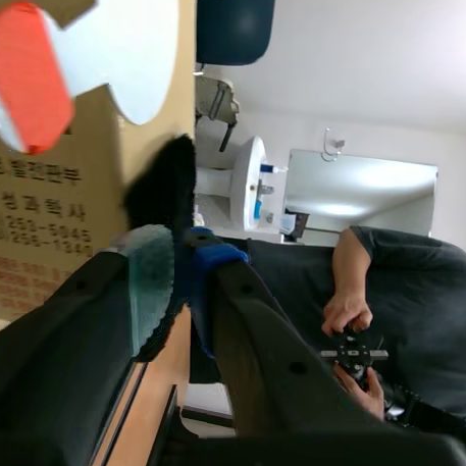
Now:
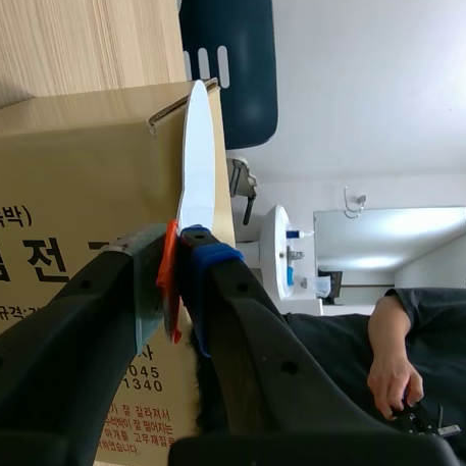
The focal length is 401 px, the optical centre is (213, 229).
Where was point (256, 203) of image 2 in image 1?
[235, 131]
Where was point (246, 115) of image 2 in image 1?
[237, 28]
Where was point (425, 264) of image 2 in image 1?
[388, 218]
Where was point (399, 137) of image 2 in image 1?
[389, 85]
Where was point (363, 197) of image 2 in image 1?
[342, 142]
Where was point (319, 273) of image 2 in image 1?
[286, 211]
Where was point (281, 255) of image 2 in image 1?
[252, 187]
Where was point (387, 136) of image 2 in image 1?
[379, 82]
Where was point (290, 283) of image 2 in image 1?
[256, 217]
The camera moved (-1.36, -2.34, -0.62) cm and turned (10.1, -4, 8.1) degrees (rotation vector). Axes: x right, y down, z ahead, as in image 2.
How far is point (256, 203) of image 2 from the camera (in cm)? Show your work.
Match in image 1: (235, 131)
Lens distortion: small
Without the rotation = (235, 131) rotated by (-10.1, 4, -8.1) degrees = (253, 199)
Parallax in y = 199 - 203 = -4 px, too small to triangulate
Estimated depth: about 266.6 cm
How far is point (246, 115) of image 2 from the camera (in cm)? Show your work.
Match in image 1: (237, 28)
Lens distortion: small
Without the rotation = (237, 28) rotated by (-10.1, 4, -8.1) degrees = (241, 106)
Parallax in y = 106 - 115 = -9 px, too small to triangulate
Estimated depth: about 112.7 cm
